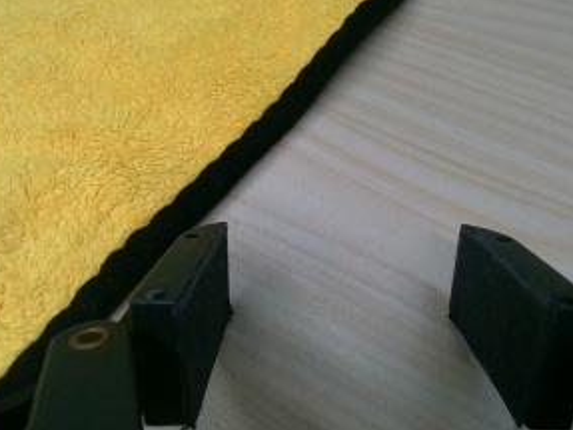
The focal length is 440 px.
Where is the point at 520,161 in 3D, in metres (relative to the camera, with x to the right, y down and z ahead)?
(0.072, -0.017, 0.132)

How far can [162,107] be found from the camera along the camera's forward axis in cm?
14.4

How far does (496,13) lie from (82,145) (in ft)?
0.534

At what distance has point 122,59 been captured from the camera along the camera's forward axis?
0.157 metres

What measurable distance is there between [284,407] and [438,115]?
10.3 cm

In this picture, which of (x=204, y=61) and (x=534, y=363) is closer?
(x=534, y=363)

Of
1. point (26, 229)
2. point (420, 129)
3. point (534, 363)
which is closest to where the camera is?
point (534, 363)

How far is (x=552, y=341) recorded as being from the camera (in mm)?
62

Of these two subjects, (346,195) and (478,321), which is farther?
(346,195)

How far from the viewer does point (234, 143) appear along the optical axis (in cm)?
13.5

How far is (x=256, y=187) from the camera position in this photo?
0.423 feet

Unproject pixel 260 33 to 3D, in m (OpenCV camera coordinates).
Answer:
(-0.010, -0.068, 0.163)

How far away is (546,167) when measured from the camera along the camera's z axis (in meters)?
0.130

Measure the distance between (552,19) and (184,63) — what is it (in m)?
0.144

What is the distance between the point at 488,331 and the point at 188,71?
0.126 m

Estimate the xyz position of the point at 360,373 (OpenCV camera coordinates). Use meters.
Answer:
(0.017, 0.037, 0.099)

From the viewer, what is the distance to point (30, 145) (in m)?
0.136

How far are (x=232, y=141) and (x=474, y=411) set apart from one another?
0.098m

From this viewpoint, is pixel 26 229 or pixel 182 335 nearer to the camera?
pixel 182 335

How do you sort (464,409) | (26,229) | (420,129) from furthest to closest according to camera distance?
(420,129) > (26,229) > (464,409)

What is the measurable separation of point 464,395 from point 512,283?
39 mm

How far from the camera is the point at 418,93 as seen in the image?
5.87 inches

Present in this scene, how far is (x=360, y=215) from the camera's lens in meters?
0.123
